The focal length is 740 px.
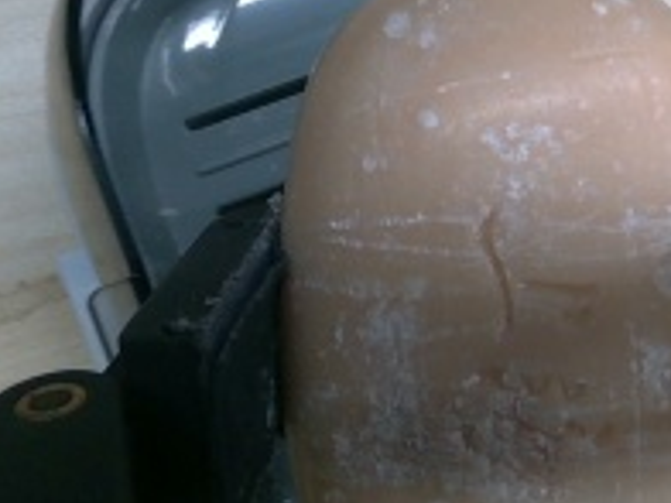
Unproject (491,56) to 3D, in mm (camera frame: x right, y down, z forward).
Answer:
(17, -22, 80)

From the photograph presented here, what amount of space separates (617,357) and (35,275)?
0.380ft

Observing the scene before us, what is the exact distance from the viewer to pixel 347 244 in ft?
0.27

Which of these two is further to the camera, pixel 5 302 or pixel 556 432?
pixel 5 302

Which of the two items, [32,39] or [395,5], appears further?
[32,39]

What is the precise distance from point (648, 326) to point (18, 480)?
60 millimetres

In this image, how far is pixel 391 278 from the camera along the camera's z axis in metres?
0.08

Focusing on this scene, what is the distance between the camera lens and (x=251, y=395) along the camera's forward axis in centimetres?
8.1

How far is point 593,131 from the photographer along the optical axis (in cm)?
7.6

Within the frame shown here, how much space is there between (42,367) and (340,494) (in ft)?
0.29

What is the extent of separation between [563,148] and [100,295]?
10.4cm

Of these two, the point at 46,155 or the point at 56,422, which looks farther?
the point at 46,155

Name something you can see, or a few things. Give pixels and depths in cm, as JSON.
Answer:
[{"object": "grey soap dish", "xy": [183, 90], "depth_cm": 13.8}]

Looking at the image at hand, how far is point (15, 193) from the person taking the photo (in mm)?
152

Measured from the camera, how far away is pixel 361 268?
0.08 metres

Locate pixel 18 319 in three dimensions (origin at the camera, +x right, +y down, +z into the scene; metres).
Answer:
(-0.059, 0.013, 0.152)

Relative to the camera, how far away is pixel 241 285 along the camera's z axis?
3.13 inches

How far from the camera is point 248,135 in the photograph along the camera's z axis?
142mm
